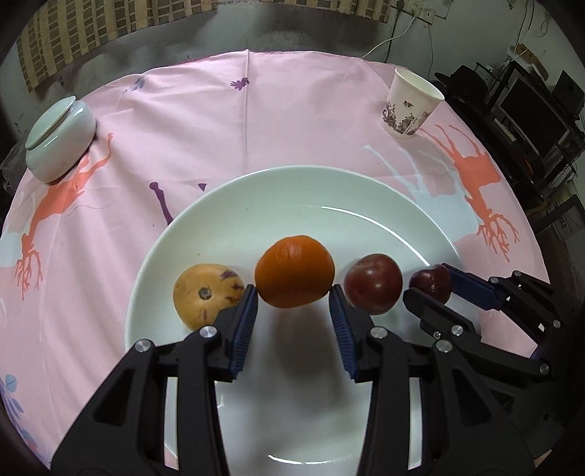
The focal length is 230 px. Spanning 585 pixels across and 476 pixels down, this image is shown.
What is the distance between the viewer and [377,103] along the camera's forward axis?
0.955 feet

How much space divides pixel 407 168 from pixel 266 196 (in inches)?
6.89

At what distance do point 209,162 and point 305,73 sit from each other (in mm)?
245

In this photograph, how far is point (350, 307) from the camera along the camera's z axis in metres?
0.096

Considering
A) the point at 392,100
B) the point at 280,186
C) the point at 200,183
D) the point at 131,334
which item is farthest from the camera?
the point at 392,100

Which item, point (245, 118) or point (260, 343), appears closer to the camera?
point (260, 343)

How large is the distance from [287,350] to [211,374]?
8.2cm

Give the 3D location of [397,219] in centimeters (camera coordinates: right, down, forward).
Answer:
(8.8, -1.1, 17.3)

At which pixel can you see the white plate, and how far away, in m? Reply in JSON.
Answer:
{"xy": [369, 205], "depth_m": 0.176}

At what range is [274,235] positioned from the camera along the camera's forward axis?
0.166 metres

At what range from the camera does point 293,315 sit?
147 mm

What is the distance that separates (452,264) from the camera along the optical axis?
151 mm

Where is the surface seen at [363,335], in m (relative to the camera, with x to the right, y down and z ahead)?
(0.027, 0.040, 0.077)

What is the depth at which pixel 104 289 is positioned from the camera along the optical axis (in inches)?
5.27

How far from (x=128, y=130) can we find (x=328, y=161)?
26.7 cm

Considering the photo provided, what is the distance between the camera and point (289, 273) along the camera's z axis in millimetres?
104

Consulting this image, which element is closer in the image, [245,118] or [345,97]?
[245,118]

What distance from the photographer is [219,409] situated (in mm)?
109
